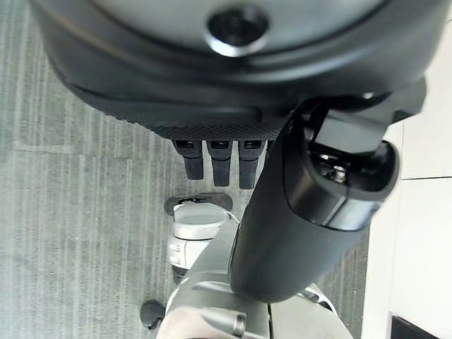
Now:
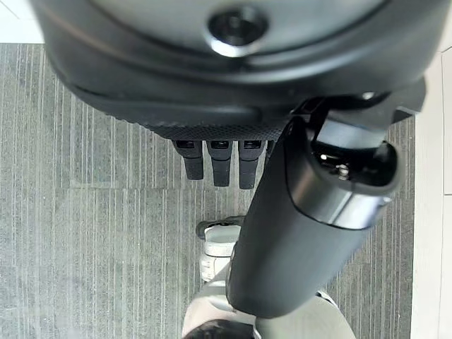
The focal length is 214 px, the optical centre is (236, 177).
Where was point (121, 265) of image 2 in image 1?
[74, 242]
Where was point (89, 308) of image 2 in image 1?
[33, 290]
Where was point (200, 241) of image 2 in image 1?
[169, 217]
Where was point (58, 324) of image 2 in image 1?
out of view
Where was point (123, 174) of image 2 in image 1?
[81, 139]
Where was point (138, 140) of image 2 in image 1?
hidden
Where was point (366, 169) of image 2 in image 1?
on the gripper
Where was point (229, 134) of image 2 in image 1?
on the gripper
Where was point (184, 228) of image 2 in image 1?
[151, 203]
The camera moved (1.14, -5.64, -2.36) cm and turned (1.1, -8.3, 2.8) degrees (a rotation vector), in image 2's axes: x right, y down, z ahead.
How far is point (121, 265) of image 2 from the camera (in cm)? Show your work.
Match in image 1: (74, 242)
Lens distortion: small
With the camera's turn undone = (74, 242) rotated by (-1.1, 8.3, -2.8) degrees = (120, 247)
Disparity in y = 247 - 265 = -18 px
Pixels from centre = 247 - 177 = 70 px
Depth = (focal length * move down - pixels from centre * move ahead) / disparity = (214 * (-5.64) - 70 * (-2.36)) / (-18) = (-1206.96 - (-165.2)) / (-18) = -1041.76 / (-18) = 57.9 cm
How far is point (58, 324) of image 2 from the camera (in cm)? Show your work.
Match in image 1: out of view, so can't triangulate
Depth: about 57.6 cm
